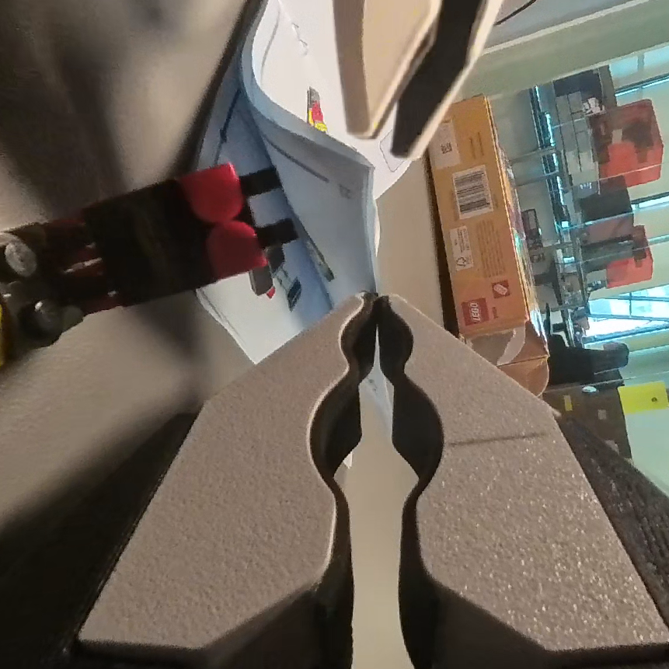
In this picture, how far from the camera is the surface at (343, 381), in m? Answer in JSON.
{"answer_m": 0.105}
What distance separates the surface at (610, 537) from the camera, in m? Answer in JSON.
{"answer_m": 0.073}
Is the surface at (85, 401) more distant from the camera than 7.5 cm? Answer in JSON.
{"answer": true}
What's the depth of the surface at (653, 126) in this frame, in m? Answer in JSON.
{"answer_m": 3.711}
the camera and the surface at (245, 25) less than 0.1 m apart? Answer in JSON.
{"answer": false}
